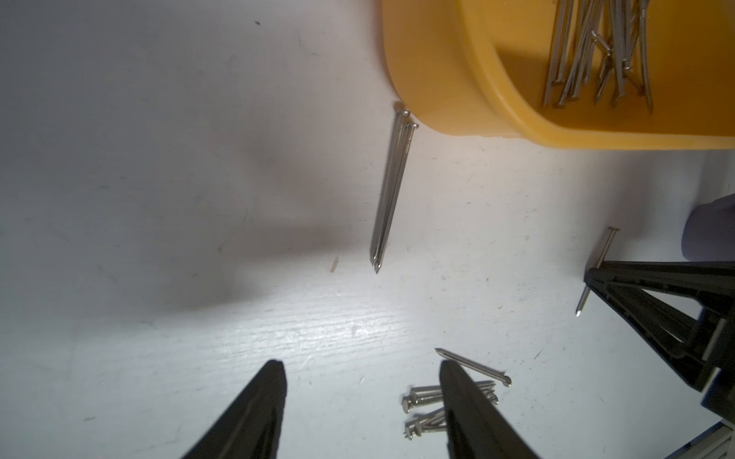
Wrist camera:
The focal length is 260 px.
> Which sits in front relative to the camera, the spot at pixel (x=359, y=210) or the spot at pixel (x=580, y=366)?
spot at pixel (x=359, y=210)
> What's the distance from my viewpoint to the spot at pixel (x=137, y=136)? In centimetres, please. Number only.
9.3
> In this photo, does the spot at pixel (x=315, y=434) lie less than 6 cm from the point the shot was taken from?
No.
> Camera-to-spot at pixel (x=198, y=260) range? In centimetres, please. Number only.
10.8
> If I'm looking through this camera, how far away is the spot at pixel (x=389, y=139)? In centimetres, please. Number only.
13.0
